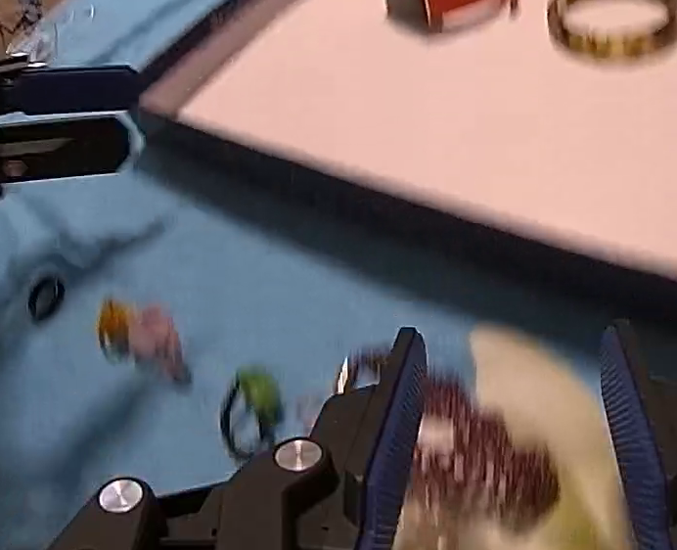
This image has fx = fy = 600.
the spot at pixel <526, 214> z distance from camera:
18.9 cm
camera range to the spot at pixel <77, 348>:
23.2 cm
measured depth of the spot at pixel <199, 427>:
18.9 cm
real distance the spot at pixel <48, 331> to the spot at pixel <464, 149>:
19.5 cm
